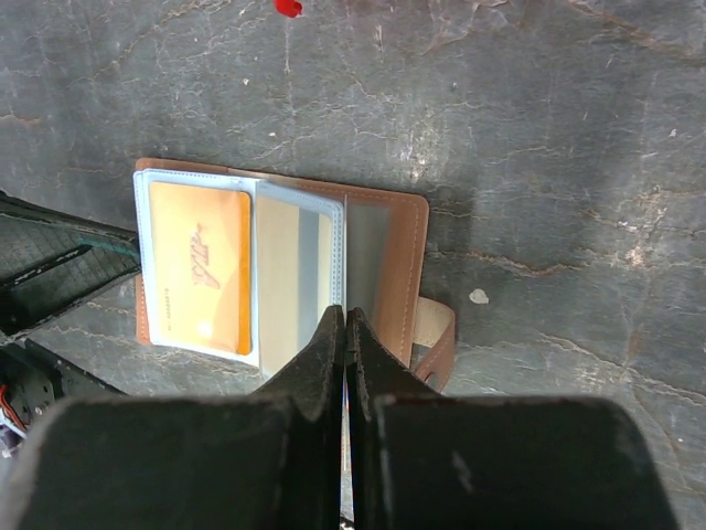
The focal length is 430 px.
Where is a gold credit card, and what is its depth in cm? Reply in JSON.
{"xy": [200, 223], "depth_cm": 20.8}
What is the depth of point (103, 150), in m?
0.249
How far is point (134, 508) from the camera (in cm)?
2.9
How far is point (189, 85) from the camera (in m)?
0.207
